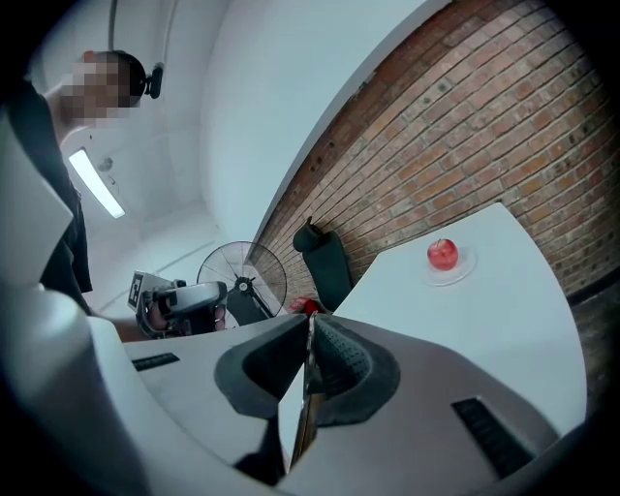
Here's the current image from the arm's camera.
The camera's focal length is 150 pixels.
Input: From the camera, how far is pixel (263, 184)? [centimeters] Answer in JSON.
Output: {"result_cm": 101.9}
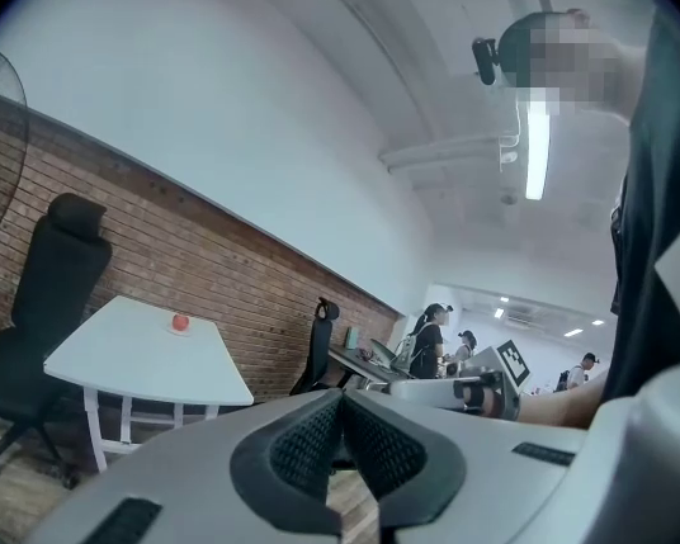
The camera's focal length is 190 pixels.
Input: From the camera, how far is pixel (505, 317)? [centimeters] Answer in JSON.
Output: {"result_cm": 322.6}
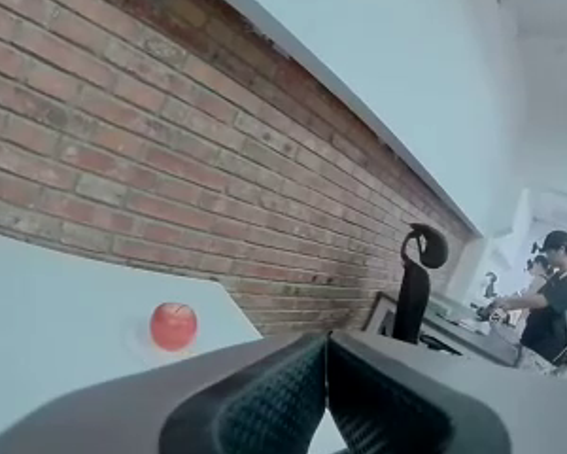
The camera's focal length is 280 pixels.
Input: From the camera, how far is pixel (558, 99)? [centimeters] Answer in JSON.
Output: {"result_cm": 205.2}
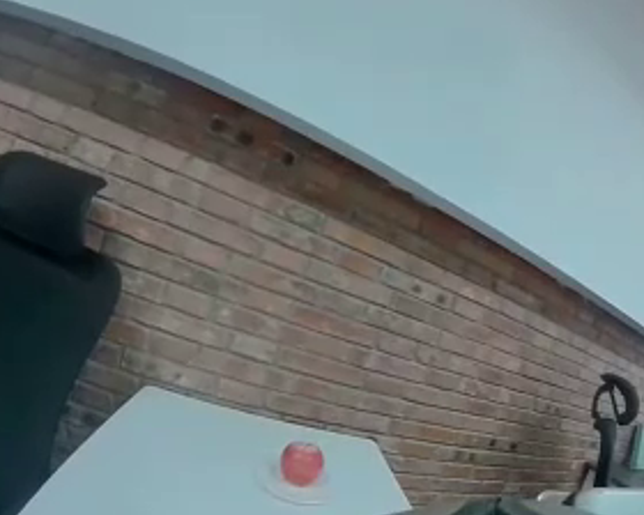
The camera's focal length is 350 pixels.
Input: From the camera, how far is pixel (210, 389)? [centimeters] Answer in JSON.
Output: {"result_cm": 90.8}
